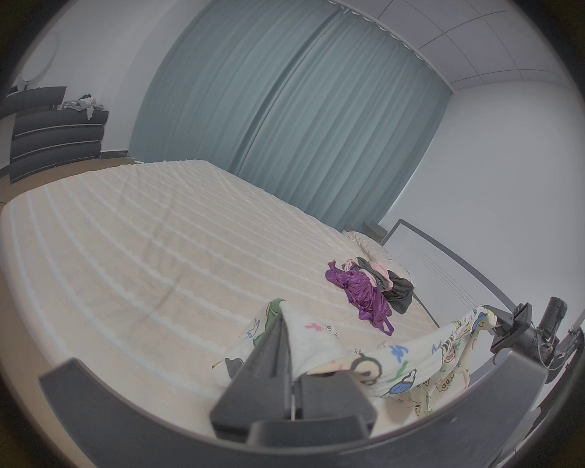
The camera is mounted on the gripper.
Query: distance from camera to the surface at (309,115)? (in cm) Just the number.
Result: 129.4
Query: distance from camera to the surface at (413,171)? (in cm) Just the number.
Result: 152.8
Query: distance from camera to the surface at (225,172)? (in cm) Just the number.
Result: 118.3
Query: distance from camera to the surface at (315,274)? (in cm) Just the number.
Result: 58.9
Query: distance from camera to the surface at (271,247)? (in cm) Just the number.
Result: 59.8
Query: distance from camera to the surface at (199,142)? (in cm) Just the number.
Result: 134.6
